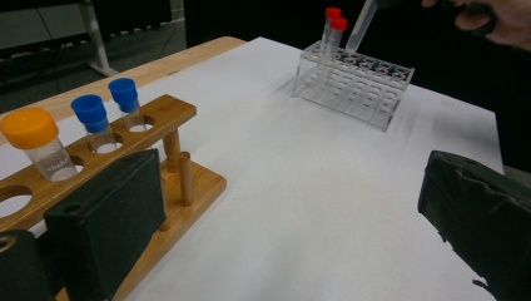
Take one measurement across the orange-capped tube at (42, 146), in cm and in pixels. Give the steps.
True size ≈ 4.3 cm
Edges: (17, 111), (65, 178)
Size in the image = √((65 - 17)² + (178 - 111)²) = 82 px
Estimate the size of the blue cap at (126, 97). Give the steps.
True size ≈ 2.2 cm
Edges: (119, 79), (132, 110)
Size in the image = √((132 - 119)² + (110 - 79)²) = 34 px
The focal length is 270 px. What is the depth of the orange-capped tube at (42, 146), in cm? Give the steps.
Distance = focal length × true size / size in the image = 270 × 4.3 / 82 = 14.2 cm
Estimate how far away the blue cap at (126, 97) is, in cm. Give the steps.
Distance = focal length × true size / size in the image = 270 × 2.2 / 34 = 17.5 cm
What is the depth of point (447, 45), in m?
0.830
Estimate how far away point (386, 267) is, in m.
0.232
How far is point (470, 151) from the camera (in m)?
0.382
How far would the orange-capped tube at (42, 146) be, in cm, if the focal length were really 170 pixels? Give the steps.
Distance = focal length × true size / size in the image = 170 × 4.3 / 82 = 8.9 cm
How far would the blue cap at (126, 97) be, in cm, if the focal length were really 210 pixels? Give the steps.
Distance = focal length × true size / size in the image = 210 × 2.2 / 34 = 13.6 cm
